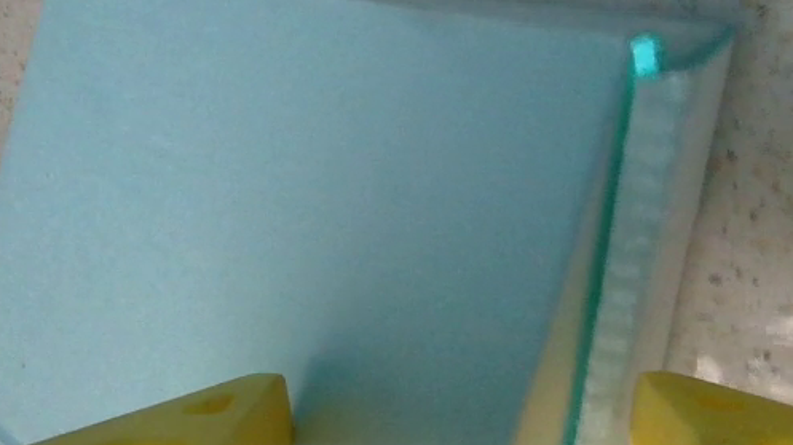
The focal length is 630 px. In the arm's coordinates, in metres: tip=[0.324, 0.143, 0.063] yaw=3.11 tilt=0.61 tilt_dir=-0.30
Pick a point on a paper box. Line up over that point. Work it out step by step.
Paper box: pixel (305, 198)
Where the gripper would land: (460, 404)
Error right in the image ≈ -0.032 m
Error up in the image ≈ 0.026 m
Image right, in the arm's axes = (cos(yaw), sin(yaw)) = (cos(3.11), sin(3.11)) = (-1.000, 0.032)
Image up, in the arm's axes = (-sin(yaw), cos(yaw)) = (-0.032, -1.000)
Move = error right * image right + error up * image up = -0.032 * (-1.000, 0.032) + 0.026 * (-0.032, -1.000) = (0.031, -0.027) m
Goal = tip + move = (0.324, 0.143) + (0.031, -0.027) = (0.355, 0.116) m
Distance to move = sqrt(0.031^2 + (-0.027)^2) = 0.041 m
Lined up before moving (within 0.02 m)? 0.041 >= 0.02, so no
